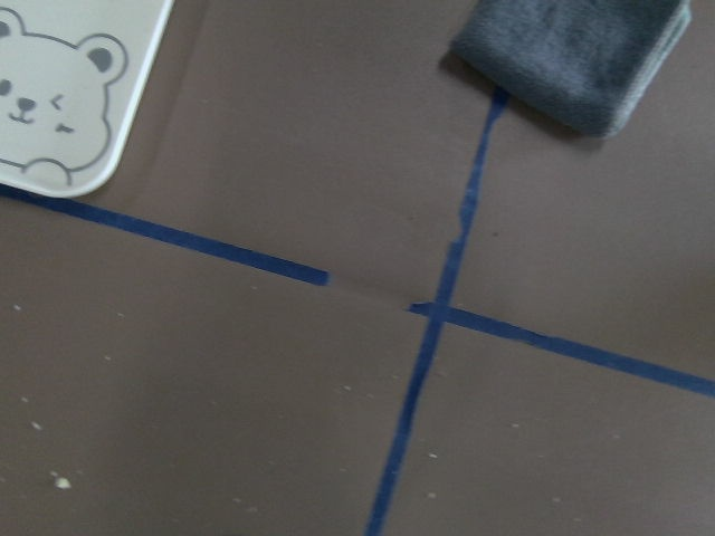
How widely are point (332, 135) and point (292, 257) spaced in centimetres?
8.3

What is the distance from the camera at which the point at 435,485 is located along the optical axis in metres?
0.31

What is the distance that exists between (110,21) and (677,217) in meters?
0.38

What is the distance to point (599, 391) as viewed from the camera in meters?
0.31

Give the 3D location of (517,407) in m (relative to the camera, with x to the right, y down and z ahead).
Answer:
(0.097, 0.085, 0.311)

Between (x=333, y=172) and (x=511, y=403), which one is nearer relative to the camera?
(x=511, y=403)

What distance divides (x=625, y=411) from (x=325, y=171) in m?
0.23

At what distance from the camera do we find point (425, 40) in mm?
340

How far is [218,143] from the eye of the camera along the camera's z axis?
1.096 feet

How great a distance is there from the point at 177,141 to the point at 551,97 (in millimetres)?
244

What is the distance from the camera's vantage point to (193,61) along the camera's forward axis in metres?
0.34

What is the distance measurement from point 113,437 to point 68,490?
1.67 inches

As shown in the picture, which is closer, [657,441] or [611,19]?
[657,441]

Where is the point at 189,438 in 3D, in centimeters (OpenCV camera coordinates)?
(-10.3, 10.5, 31.5)

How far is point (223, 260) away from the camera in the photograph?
327 mm

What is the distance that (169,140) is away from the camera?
0.33m

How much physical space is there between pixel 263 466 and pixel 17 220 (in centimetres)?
22.1

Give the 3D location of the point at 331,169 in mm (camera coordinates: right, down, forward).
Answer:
(-17, -63, 333)

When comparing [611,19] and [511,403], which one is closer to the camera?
[511,403]

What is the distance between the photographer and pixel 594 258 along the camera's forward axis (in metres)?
0.32

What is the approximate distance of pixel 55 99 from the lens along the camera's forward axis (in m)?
0.33
